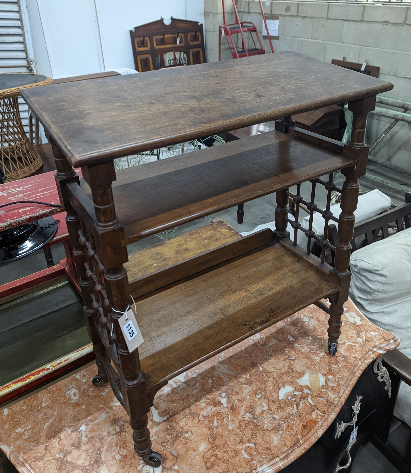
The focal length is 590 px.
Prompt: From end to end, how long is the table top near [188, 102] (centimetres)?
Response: 65.9

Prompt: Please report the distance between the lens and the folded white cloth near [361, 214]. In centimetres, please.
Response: 197.7

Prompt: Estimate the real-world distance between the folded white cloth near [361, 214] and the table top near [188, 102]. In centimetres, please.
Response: 103.7

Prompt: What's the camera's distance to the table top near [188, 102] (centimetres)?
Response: 111.7

